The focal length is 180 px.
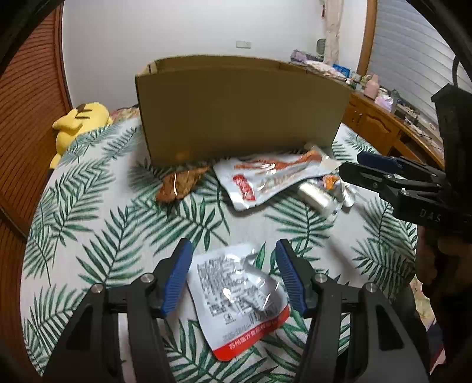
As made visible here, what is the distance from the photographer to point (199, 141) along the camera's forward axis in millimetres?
212

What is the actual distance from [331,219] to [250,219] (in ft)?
0.32

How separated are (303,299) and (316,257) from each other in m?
0.10

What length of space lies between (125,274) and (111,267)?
0.054ft

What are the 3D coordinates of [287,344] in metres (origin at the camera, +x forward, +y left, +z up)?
(0.097, -0.040, -0.111)

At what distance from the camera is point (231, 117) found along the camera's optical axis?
0.652 feet

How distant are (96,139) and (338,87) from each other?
0.44 m

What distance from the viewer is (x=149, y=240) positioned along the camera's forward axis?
152 millimetres

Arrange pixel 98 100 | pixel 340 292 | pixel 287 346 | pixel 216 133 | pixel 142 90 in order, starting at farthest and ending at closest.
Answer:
pixel 98 100
pixel 216 133
pixel 142 90
pixel 287 346
pixel 340 292

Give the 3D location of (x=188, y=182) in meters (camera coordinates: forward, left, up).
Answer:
(0.188, 0.048, 0.013)

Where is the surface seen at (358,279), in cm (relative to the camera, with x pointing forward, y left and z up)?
(13.4, -12.2, -8.3)

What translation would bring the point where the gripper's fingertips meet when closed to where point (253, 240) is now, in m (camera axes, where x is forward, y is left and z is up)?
(0.032, -0.018, -0.007)

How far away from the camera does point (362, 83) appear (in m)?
1.20

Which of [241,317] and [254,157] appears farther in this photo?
[254,157]

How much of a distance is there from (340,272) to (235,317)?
0.357ft

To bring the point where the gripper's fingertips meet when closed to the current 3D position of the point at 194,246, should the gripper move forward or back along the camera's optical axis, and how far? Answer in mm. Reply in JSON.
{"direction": "forward", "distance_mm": 23}

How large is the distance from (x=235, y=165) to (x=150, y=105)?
121 millimetres

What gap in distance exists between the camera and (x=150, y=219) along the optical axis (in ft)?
0.55

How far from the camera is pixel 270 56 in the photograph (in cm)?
163.5

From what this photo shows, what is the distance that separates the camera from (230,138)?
223 mm

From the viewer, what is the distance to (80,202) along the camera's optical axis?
17.0 centimetres

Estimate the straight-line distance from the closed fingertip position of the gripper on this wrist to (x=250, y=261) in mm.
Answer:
23

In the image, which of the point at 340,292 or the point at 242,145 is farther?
the point at 242,145

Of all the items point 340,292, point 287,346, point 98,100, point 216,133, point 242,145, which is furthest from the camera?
point 98,100

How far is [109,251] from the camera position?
5.40 inches

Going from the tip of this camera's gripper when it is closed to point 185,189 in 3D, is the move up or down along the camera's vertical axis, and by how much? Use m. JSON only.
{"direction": "up", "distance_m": 0.041}

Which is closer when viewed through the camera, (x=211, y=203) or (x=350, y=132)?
(x=211, y=203)
